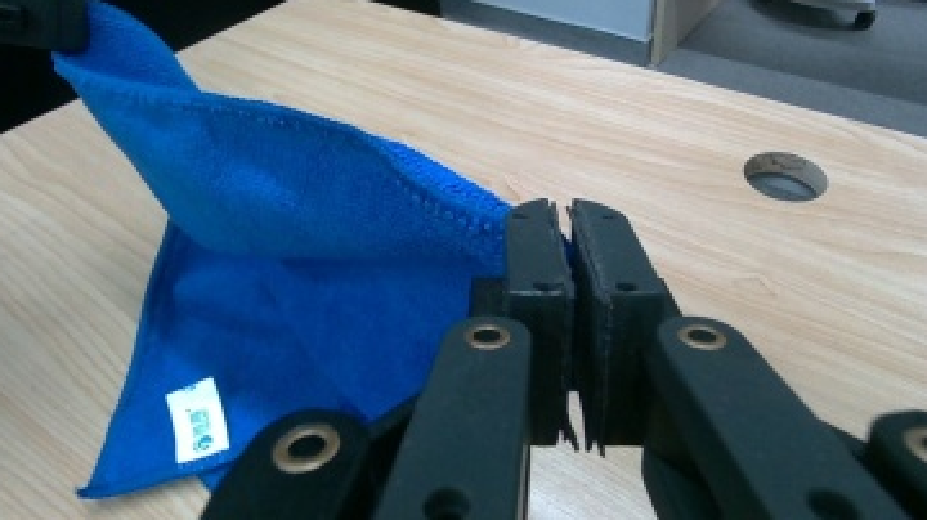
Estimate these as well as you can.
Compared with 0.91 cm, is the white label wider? yes
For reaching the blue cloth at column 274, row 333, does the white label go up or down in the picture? up
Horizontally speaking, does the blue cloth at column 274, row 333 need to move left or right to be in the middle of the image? right
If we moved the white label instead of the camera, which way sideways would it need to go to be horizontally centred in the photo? right
